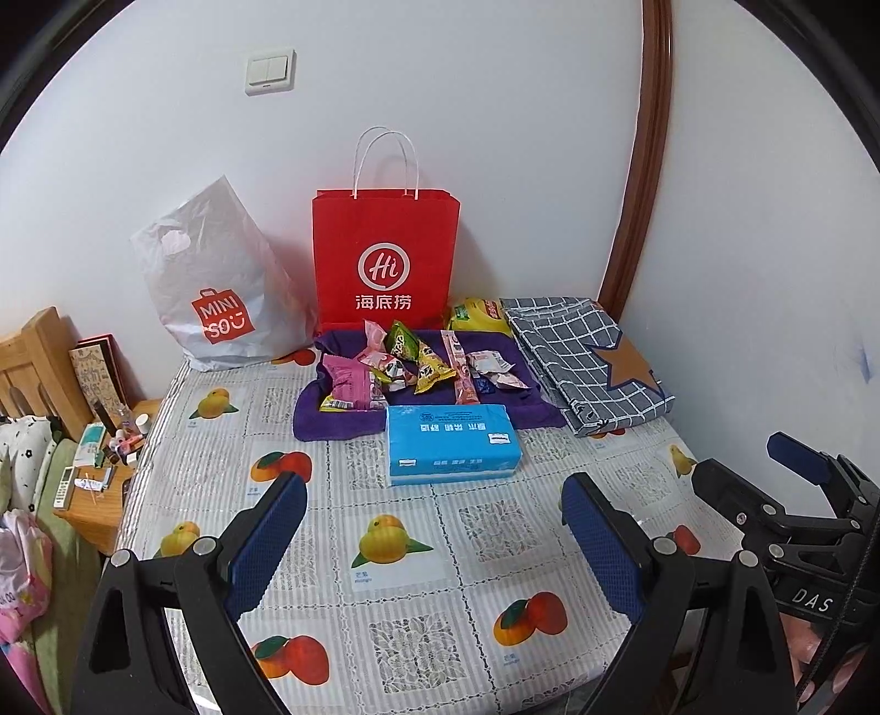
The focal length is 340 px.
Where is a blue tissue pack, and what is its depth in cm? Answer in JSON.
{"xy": [435, 443], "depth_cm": 37.7}
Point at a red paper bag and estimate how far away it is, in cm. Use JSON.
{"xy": [383, 244], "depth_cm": 49.6}
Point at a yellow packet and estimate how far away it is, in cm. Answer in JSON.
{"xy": [432, 368], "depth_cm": 50.9}
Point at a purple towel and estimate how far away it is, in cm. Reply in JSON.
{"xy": [527, 411], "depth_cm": 47.2}
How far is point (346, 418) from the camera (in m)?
0.427
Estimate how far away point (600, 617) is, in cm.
27.0
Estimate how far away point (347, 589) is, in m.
0.284
